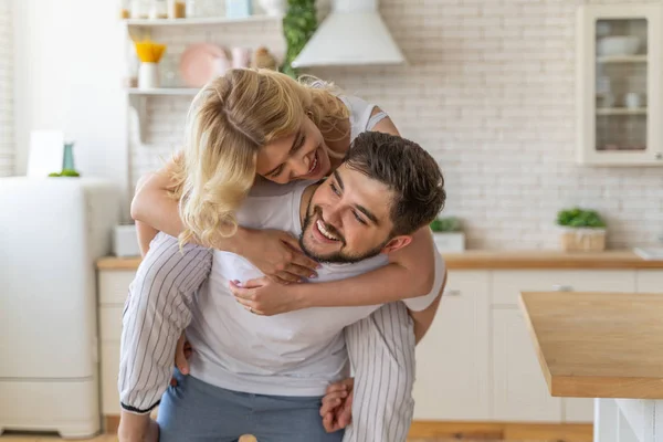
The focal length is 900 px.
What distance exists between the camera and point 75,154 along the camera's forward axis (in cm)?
507

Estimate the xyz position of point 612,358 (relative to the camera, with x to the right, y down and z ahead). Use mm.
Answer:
(592, 289, 1899)

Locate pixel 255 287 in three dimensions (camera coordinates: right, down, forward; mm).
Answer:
(-169, 150, 2021)

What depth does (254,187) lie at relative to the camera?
2.10 metres

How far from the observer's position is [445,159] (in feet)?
16.1

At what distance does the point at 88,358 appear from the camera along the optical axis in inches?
177

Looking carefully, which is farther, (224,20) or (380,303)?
(224,20)

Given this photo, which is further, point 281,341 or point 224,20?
point 224,20

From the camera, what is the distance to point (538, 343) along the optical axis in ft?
6.82

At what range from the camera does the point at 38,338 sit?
450 cm

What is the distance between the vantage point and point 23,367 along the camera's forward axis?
451cm

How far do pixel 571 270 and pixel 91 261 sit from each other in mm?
2357

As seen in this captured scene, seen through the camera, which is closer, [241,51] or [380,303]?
[380,303]

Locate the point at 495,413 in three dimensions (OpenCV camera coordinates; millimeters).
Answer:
(804, 945, 4426)

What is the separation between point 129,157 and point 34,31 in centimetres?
88

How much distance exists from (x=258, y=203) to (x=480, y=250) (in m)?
2.99

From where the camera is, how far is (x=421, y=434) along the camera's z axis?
449cm

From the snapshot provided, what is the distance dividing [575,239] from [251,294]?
299 cm

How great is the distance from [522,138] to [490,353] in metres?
1.20

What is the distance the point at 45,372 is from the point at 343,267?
292 centimetres

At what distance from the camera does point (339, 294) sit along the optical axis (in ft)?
6.59
